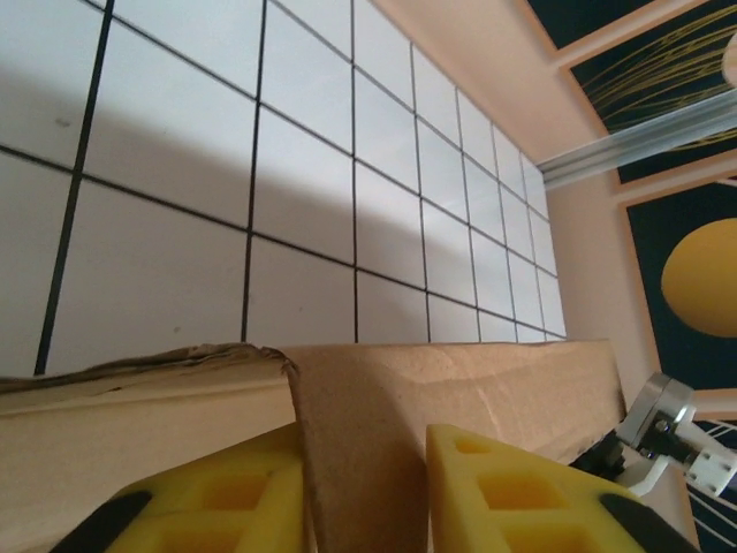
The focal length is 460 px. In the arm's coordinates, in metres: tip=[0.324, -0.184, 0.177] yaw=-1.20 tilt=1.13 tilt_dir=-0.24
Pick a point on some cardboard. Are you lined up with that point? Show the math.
Cardboard: pixel (83, 434)
Going straight down, the gripper lands at: (373, 445)
Gap right in the image ≈ 0.000 m
Gap up in the image ≈ 0.005 m
Image right, in the arm's axes = (cos(yaw), sin(yaw)) = (cos(-1.20), sin(-1.20)) = (0.362, -0.932)
Image up, in the arm's axes = (-sin(yaw), cos(yaw)) = (0.932, 0.362)
Move = gap right × image right + gap up × image up = 0.000 × (0.362, -0.932) + 0.005 × (0.932, 0.362) = (0.005, 0.002) m
Goal = tip + move = (0.324, -0.184) + (0.005, 0.002) = (0.329, -0.182) m
Length of the move = √(0.005² + 0.002²) = 0.005 m
Lined up (within 0.02 m)? 0.005 < 0.02, so yes
